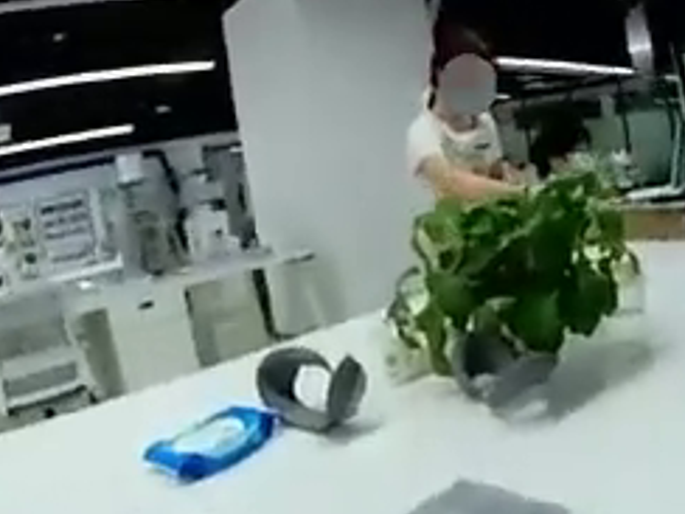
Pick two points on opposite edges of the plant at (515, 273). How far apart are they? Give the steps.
Physical span ≈ 37.8 cm
Endpoints: (396, 299), (627, 249)
Apparent span = √((627 − 396)² + (299 − 249)²) = 236 px
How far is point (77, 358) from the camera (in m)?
2.524
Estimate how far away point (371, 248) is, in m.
3.584
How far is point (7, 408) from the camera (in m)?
2.307
